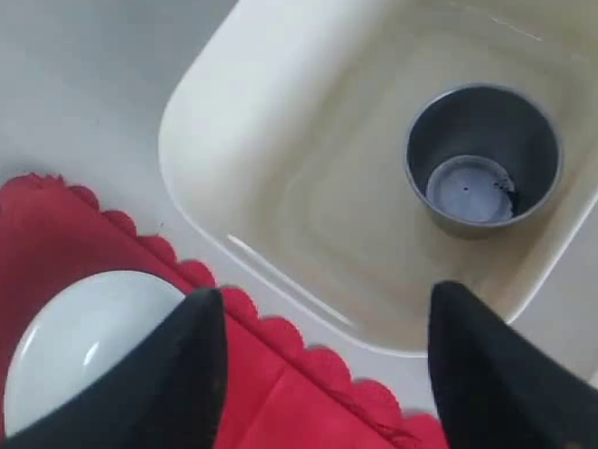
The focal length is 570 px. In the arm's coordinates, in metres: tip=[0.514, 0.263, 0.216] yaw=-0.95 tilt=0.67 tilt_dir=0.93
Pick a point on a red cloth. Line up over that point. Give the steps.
Red cloth: at (294, 411)
Going straight down, the gripper lands at: (403, 330)
Offset right in the picture ≈ -0.065 m
Offset up in the picture ≈ -0.047 m
Picture right, in the arm's axes = (cos(yaw), sin(yaw)) = (cos(-0.95), sin(-0.95)) = (0.582, -0.813)
Picture up, in the arm's axes = (-sin(yaw), cos(yaw)) = (0.813, 0.582)
Move = offset right × picture right + offset up × picture up = -0.065 × (0.582, -0.813) + (-0.047) × (0.813, 0.582) = (-0.076, 0.025) m
New position = tip + move = (0.514, 0.263) + (-0.076, 0.025) = (0.438, 0.288) m
Length of the move = √((-0.076)² + 0.025²) = 0.080 m
Lined up before moving (within 0.02 m)? 0.080 ≥ 0.02, so no
